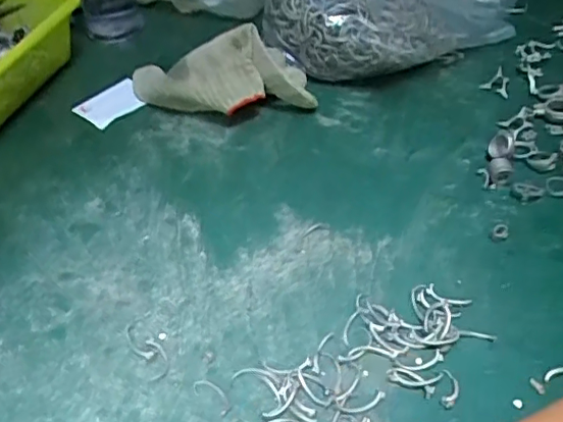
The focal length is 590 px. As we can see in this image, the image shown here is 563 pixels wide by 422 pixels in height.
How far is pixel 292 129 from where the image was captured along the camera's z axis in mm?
553

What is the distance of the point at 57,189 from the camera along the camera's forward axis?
499 mm

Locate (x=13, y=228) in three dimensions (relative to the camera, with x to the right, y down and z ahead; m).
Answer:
(-0.218, 0.015, 0.480)

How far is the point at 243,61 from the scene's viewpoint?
55.0cm

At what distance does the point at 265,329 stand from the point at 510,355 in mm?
158

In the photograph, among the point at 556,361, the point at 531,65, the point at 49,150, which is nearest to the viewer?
the point at 556,361

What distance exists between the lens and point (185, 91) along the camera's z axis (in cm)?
56.4

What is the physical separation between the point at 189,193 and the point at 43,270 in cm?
13.1

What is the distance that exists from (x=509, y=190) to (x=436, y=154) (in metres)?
0.070

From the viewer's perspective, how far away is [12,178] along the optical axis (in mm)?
519

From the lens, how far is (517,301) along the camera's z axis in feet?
1.310

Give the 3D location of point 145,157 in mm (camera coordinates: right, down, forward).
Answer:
(-124, -49, 537)

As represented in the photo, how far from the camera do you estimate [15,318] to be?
1.372ft

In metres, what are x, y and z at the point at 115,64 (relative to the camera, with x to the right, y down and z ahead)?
(-0.189, -0.167, 0.673)

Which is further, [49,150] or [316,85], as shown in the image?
[316,85]

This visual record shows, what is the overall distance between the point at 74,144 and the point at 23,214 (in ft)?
0.305

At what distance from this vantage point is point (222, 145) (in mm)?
548

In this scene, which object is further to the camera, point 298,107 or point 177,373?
point 298,107

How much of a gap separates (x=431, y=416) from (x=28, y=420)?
0.806 ft

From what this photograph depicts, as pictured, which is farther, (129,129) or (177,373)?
(129,129)

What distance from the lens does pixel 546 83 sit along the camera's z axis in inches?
22.49

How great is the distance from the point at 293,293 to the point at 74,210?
20.4 cm

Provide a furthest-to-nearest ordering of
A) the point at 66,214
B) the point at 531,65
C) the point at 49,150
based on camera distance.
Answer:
the point at 531,65
the point at 49,150
the point at 66,214
